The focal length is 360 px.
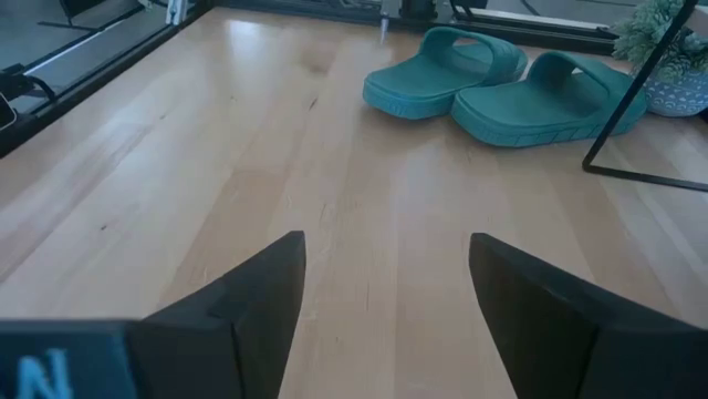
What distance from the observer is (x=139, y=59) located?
45.5 cm

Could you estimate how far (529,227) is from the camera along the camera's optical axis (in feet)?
0.942

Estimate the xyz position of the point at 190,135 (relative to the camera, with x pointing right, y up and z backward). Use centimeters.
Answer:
(-15.8, 6.0, -34.6)

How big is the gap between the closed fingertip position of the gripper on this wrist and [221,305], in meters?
0.057

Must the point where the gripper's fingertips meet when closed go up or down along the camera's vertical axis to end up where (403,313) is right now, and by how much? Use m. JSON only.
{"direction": "down", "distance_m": 0.052}

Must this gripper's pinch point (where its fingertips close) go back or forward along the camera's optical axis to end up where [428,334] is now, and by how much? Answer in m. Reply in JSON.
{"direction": "forward", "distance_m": 0.105}

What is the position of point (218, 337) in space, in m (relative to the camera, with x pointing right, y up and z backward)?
(-0.021, -0.021, -0.054)

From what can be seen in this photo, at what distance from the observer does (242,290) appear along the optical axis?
69 millimetres

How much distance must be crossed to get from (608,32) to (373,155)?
54.0 cm

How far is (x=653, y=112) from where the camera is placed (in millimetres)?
445

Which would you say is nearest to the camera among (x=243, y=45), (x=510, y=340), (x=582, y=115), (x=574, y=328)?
(x=574, y=328)

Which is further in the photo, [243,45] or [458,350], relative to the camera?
[243,45]

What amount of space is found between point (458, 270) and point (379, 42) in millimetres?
433

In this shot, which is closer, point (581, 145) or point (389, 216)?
point (389, 216)

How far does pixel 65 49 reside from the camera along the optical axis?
5.416 ft

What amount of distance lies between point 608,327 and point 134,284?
0.809 ft

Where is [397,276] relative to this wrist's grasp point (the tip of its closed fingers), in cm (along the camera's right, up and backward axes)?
(1.8, -3.4, -13.4)

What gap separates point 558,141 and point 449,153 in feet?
0.400

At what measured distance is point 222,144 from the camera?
339mm

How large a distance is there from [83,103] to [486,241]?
42.9 cm

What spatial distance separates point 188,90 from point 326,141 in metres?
0.183

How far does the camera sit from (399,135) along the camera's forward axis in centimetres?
37.2

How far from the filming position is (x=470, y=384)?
19.5 cm

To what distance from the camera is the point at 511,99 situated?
1.248 feet

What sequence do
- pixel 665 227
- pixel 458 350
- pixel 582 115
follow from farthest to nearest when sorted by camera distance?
pixel 582 115
pixel 665 227
pixel 458 350

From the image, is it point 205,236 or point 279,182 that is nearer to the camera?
point 205,236

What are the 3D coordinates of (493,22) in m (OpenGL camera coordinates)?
(0.234, 0.297, -0.606)
